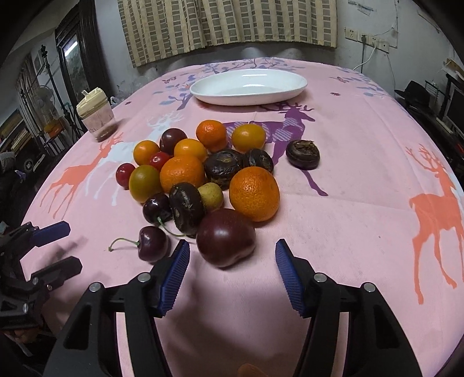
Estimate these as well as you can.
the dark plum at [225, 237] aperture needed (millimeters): 40
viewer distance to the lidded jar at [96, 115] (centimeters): 28.0
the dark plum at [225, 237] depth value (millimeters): 108
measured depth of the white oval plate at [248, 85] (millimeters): 372
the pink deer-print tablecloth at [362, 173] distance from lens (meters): 0.163
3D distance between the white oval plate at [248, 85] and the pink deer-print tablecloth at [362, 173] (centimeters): 33.9
